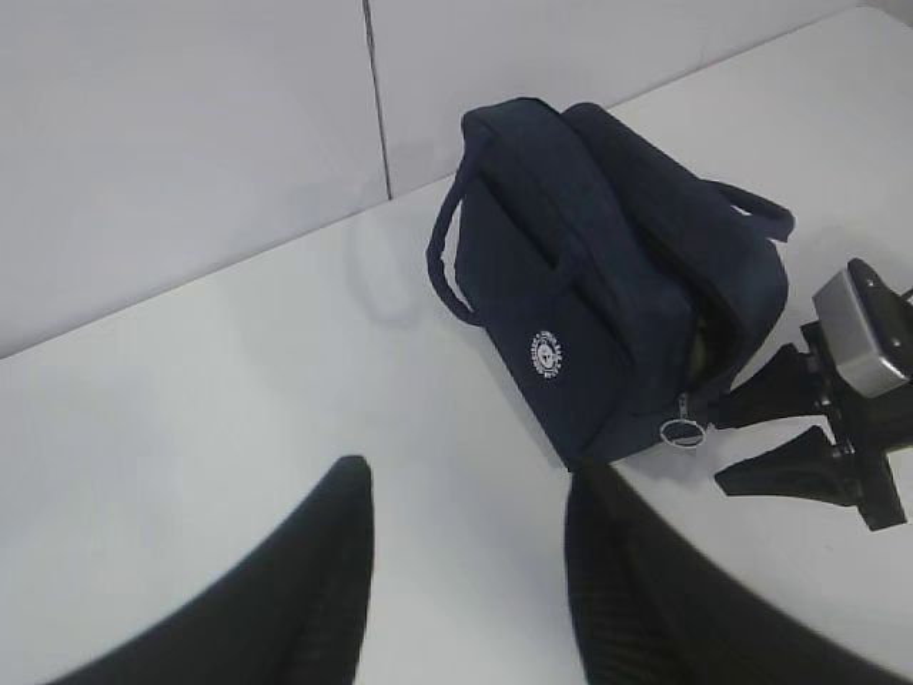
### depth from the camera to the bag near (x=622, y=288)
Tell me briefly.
It's roughly 391mm from the lens.

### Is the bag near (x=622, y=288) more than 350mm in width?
No

